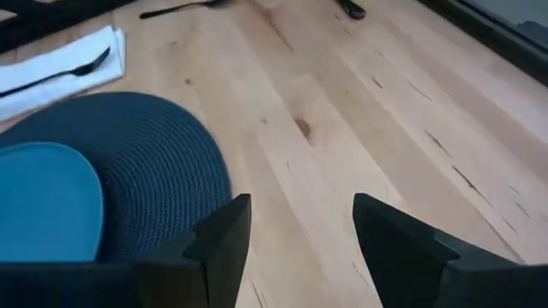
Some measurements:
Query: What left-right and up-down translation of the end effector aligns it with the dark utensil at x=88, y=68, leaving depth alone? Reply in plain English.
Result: I'd say 28.4 centimeters to the left and 3.4 centimeters up.
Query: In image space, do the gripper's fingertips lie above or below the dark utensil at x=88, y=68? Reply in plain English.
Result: The gripper's fingertips appear below the dark utensil at x=88, y=68 in the shot.
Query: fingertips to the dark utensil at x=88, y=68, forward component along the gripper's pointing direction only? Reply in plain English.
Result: About 32.5 centimeters along the axis.
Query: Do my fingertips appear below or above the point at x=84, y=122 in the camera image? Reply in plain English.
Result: The fingertips appear below the point at x=84, y=122 in the camera image.
